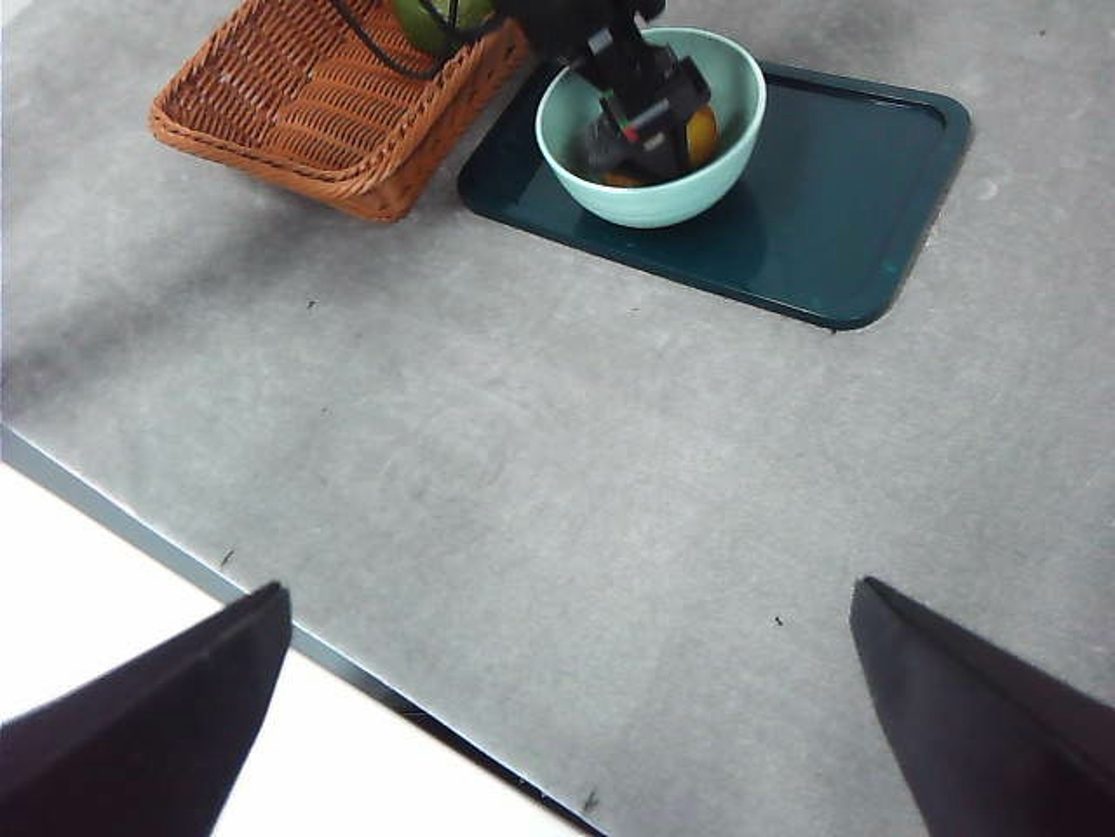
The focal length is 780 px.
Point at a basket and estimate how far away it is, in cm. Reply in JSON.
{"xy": [284, 100], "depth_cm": 55.0}
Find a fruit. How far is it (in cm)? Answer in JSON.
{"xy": [424, 34], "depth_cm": 51.0}
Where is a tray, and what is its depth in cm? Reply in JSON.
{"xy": [814, 239], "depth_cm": 41.9}
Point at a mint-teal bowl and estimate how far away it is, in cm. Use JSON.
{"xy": [570, 103], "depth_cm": 43.6}
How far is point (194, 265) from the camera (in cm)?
50.7
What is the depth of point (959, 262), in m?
0.400
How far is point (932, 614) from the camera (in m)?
0.108
